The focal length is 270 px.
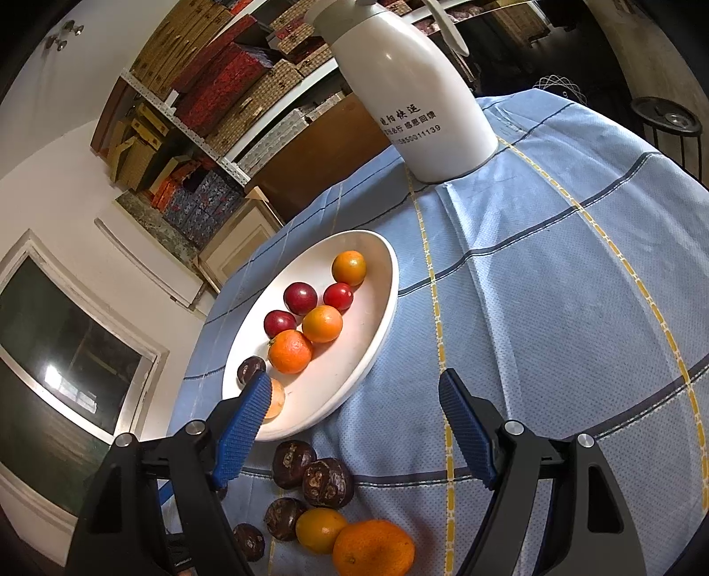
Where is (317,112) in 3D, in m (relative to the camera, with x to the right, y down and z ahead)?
(-0.165, -0.808, 0.954)

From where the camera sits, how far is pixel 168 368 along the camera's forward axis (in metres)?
1.16

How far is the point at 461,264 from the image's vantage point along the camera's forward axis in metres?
0.22

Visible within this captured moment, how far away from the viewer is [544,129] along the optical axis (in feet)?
0.76

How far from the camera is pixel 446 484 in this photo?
0.13m

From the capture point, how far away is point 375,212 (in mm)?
392

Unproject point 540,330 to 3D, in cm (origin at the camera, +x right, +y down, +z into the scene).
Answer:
(11.8, 1.8, 14.6)

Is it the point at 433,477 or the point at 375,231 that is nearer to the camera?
the point at 433,477

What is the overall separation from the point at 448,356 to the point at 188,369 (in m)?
0.61

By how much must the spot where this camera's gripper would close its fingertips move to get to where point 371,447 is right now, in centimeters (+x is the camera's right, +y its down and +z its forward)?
(0.9, 6.9, 4.9)

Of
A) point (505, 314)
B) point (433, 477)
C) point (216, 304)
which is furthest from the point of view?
point (216, 304)

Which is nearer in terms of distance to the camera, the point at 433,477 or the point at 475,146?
the point at 433,477

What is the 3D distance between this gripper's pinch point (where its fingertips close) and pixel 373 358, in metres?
0.06

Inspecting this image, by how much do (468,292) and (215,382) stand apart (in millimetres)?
426

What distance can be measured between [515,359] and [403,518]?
123 mm

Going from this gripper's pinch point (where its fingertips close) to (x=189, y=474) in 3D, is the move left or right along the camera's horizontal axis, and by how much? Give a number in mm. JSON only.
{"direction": "left", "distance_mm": 45}

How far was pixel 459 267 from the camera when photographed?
0.735ft

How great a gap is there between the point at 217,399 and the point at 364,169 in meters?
0.53

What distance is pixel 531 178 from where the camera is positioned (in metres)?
0.22

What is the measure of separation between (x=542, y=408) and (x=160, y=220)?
1.87m

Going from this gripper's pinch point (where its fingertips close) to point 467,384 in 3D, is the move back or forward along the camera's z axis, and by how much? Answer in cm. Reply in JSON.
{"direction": "forward", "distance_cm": 3.3}

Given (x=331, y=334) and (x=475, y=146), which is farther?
(x=475, y=146)

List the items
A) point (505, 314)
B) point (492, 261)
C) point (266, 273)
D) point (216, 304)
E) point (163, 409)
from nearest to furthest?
point (505, 314)
point (492, 261)
point (266, 273)
point (216, 304)
point (163, 409)

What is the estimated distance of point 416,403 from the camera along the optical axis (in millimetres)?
178

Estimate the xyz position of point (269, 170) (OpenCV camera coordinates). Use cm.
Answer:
(-39.9, -59.9, 109.8)

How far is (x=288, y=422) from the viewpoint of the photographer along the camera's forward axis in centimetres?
22.5

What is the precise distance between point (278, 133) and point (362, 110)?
0.39 m
